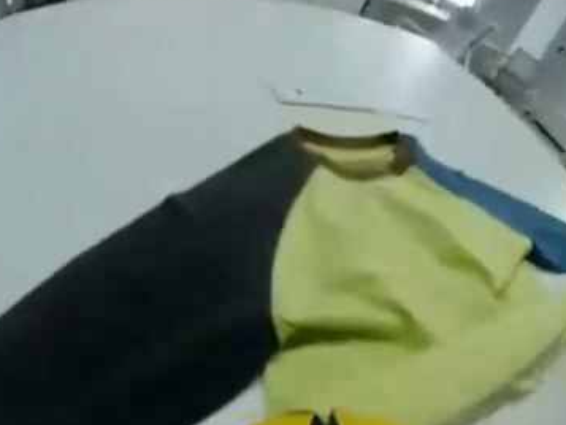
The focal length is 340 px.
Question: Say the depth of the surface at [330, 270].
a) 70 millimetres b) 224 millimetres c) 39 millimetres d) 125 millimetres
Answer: b)

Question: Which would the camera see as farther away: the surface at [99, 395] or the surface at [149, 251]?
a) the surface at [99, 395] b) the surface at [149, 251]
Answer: b)

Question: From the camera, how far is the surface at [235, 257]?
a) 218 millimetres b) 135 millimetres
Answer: a)

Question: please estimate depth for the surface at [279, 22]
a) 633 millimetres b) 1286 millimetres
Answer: a)

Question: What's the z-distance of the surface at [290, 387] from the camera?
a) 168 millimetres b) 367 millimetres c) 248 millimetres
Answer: a)

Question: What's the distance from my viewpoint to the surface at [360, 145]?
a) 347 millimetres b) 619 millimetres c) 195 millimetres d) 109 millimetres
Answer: a)

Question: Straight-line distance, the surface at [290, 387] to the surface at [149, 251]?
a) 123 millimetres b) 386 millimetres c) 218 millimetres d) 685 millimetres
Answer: a)

